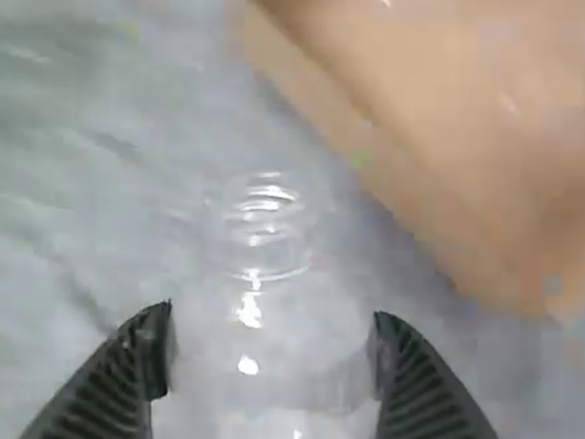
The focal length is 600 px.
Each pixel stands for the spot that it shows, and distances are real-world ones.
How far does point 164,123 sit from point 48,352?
9.8 centimetres

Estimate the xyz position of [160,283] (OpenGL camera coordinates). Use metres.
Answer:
(-0.051, -0.025, -0.233)

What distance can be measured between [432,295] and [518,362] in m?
0.05

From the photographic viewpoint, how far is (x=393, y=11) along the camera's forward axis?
27.7 cm

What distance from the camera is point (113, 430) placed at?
0.09 metres

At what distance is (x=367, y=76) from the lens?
27.5 cm

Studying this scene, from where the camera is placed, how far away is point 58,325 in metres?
0.23

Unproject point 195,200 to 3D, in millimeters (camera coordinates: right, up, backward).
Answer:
(-38, 8, -235)

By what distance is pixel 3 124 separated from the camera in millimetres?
226

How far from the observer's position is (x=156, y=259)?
0.762 feet

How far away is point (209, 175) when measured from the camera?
0.24 m

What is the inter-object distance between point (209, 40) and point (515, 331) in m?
0.17

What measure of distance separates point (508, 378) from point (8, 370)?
0.20 meters

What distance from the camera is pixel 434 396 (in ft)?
0.34

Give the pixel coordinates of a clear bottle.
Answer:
(261,299)
